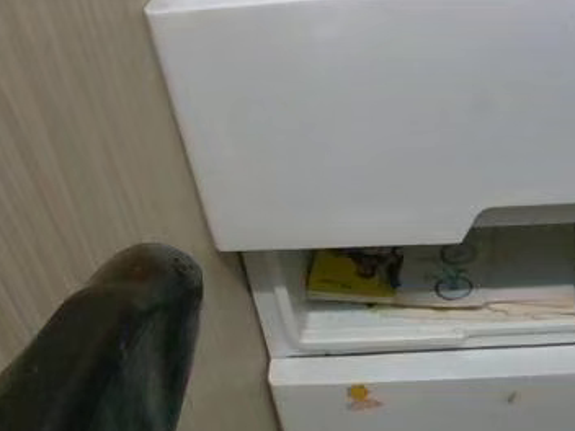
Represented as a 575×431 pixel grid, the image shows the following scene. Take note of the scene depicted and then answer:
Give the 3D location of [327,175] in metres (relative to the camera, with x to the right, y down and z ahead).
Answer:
(0.022, -0.021, 0.354)

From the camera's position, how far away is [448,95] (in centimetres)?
31.7

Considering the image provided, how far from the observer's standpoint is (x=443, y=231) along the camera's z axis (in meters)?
0.366

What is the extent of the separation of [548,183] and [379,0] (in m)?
0.132

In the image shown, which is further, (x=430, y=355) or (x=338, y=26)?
(x=430, y=355)

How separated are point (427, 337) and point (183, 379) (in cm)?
38.6

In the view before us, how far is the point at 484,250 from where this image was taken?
49.9 centimetres

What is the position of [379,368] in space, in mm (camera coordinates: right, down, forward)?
(67, 110, 469)

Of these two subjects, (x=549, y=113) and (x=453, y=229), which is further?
(x=453, y=229)

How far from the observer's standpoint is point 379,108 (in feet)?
1.070

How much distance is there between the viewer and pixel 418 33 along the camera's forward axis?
11.80 inches

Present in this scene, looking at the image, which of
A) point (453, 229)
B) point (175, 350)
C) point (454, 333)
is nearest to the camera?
point (175, 350)

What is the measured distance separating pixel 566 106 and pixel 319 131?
0.122 metres

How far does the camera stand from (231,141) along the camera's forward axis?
34.9 cm

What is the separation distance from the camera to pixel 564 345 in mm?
443

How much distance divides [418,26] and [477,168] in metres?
0.083

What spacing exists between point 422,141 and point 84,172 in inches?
6.51

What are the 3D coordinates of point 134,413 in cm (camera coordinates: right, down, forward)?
(-1.6, 2.2, 7.3)

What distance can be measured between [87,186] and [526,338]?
1.058ft

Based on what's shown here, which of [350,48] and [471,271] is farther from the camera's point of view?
[471,271]

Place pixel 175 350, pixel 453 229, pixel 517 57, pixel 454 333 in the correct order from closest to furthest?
pixel 175 350
pixel 517 57
pixel 453 229
pixel 454 333

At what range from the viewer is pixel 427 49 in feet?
0.997

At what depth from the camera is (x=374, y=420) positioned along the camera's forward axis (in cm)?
49.6
